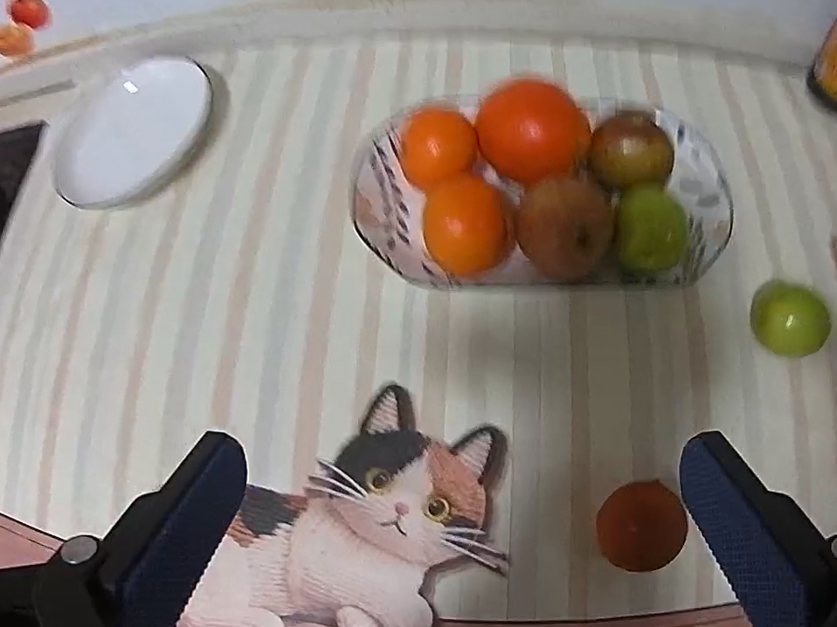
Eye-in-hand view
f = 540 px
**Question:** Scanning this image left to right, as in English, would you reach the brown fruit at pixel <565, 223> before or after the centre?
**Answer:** after

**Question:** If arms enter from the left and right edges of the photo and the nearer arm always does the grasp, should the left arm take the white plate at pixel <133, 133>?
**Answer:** yes

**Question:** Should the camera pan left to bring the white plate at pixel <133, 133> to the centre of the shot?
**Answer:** yes

